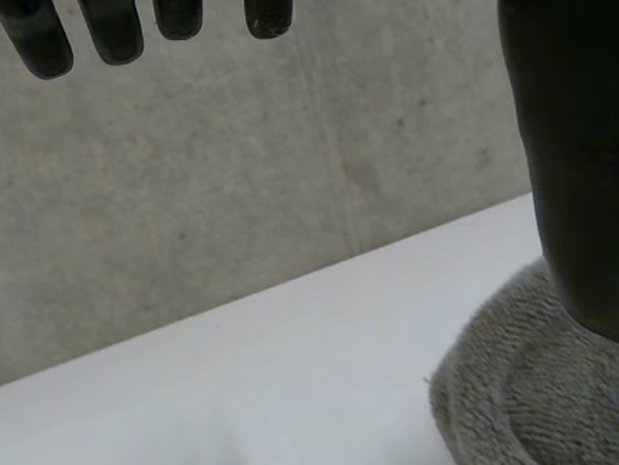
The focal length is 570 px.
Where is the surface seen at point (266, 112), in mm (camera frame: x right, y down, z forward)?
(-52, -145, 675)

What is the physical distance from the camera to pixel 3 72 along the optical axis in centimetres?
57.7

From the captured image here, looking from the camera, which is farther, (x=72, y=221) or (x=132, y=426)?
(x=72, y=221)

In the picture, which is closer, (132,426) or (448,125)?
(132,426)

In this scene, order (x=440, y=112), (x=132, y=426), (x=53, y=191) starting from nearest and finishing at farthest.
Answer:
(x=132, y=426), (x=53, y=191), (x=440, y=112)

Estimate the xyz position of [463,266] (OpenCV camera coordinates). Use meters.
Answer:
(0.175, 0.038, 0.652)

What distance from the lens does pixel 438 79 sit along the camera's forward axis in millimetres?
735

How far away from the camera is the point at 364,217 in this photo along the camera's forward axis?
0.747 metres

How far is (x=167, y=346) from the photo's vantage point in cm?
63.9

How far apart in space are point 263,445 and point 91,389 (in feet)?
0.789

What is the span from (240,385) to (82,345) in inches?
9.77

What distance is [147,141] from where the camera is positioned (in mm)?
639

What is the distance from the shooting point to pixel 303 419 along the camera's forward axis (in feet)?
1.527

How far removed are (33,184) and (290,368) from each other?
349mm

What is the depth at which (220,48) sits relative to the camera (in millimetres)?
640

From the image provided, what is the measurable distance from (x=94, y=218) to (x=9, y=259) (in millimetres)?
103

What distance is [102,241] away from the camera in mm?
649

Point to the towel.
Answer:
(601, 431)
